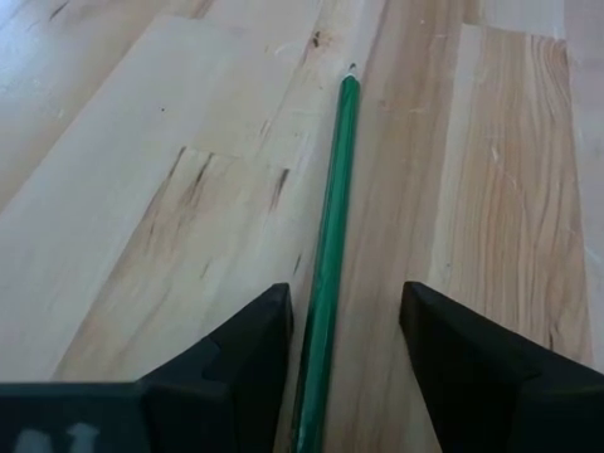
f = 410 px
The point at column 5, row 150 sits 0.127 m from the camera.
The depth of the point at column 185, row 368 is 0.062 m.
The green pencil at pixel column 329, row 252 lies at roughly 0.105 m from the camera.
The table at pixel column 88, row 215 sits 0.115 m from the camera.
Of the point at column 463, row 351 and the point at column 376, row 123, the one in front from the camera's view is the point at column 463, row 351.
